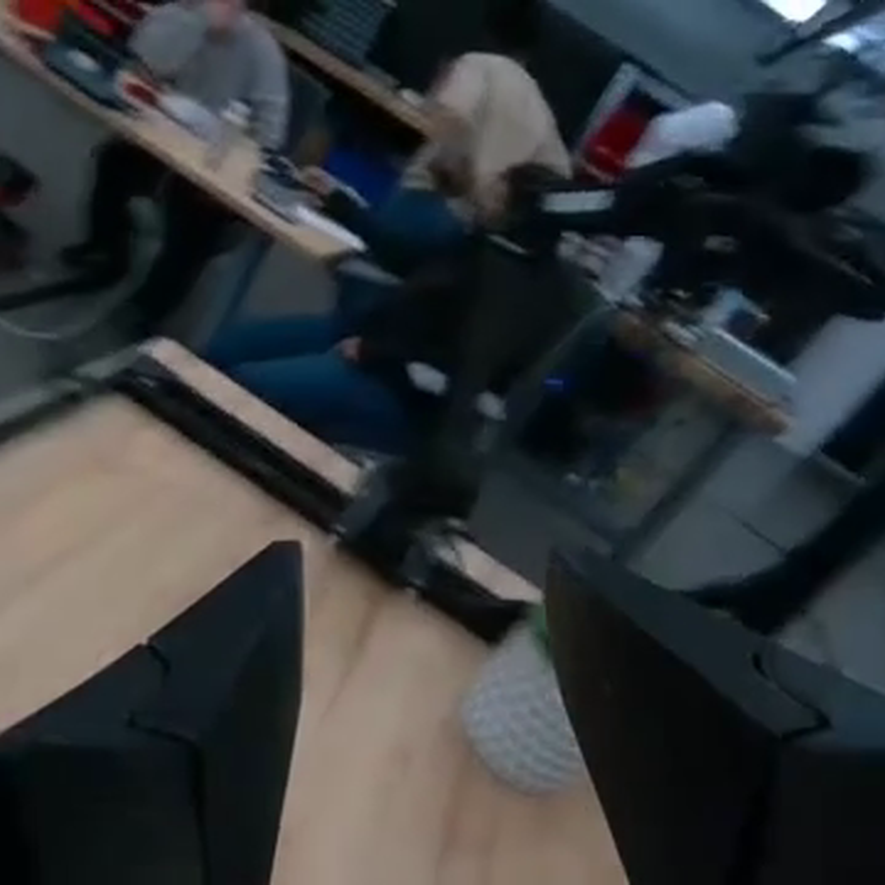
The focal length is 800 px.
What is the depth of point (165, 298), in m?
3.067
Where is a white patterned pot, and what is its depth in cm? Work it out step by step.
Location: (515, 714)
Opposite edges: (493, 652), (540, 792)
Apparent size = sqrt((540 - 493)^2 + (792 - 652)^2) = 148 px
True size ≈ 13.0 cm
Distance from the camera = focal length * true size / apparent size = 800 * 13.0 / 148 = 70.3 cm
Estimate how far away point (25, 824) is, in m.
0.035
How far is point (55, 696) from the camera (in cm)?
57.7
